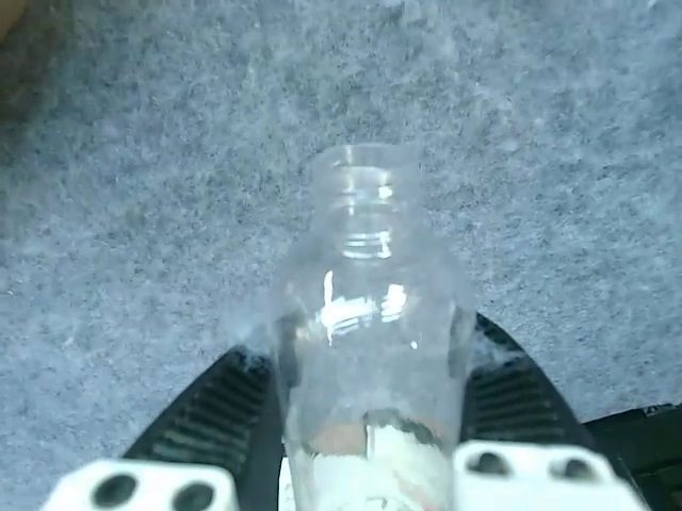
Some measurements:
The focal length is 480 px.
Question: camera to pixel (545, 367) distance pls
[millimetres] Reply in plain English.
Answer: Pixel (545, 367) appears at a camera distance of 227 millimetres.

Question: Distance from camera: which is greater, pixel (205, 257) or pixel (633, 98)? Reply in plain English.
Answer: Looking at pixel (205, 257) and pixel (633, 98), the one further back is pixel (205, 257).

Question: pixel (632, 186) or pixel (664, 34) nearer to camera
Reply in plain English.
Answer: In the depth comparison of pixel (632, 186) and pixel (664, 34), the closer one is pixel (664, 34).

